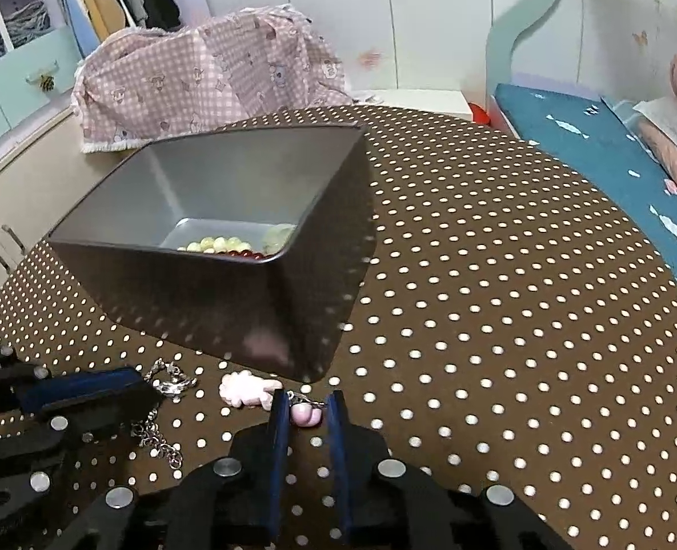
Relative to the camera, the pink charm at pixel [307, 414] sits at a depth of 4.9in.
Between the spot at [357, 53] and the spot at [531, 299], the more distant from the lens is the spot at [357, 53].
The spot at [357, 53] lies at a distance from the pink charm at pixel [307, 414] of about 58.7in.
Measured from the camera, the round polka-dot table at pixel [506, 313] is 5.9in away.
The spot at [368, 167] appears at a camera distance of 6.1in.
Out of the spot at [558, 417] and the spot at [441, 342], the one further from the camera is the spot at [441, 342].
